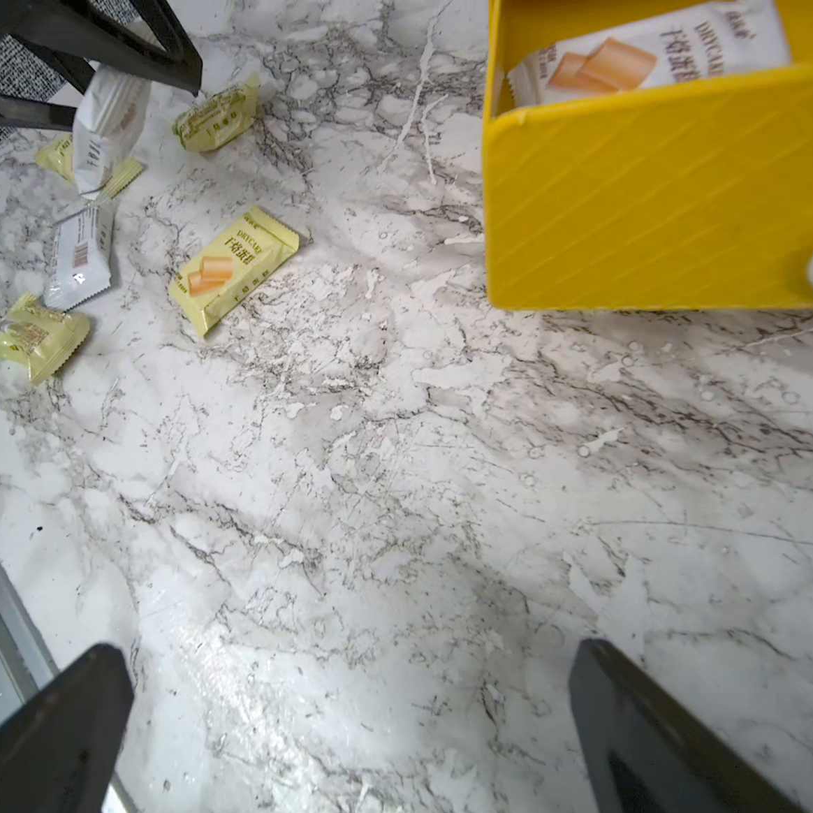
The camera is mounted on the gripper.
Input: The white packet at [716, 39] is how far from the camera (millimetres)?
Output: 158 mm.
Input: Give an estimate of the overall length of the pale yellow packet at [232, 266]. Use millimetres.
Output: 83 mm.
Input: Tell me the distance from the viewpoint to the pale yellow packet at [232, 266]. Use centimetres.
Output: 30.3 cm.
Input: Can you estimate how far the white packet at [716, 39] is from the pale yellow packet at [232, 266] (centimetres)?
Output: 24.8 cm.
